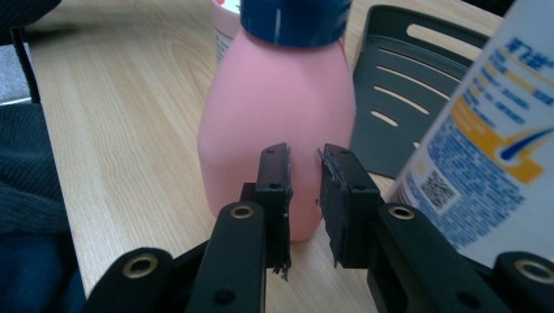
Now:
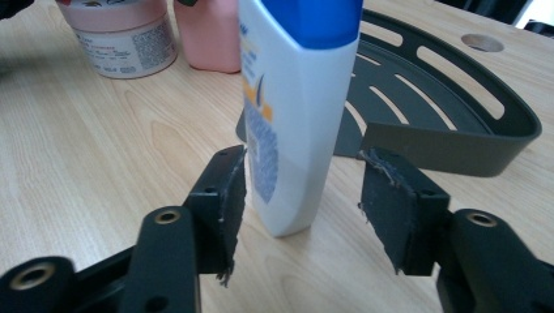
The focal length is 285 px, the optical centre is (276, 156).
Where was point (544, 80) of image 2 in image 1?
out of view
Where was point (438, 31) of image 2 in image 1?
hidden
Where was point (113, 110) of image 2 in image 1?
[197, 108]
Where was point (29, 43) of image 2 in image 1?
[104, 23]
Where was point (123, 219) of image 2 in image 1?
hidden
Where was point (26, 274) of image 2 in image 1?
on the gripper
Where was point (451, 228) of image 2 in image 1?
on the gripper
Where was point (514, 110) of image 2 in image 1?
out of view
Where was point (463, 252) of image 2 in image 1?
on the gripper
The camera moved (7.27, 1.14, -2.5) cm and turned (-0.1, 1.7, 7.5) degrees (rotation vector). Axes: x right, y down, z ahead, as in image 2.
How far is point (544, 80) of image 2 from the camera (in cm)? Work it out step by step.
In image 1: out of view, so can't triangulate
Depth ≈ 30.7 cm
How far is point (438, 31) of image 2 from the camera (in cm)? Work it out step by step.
In image 1: hidden, so can't triangulate
Depth ≈ 38.2 cm
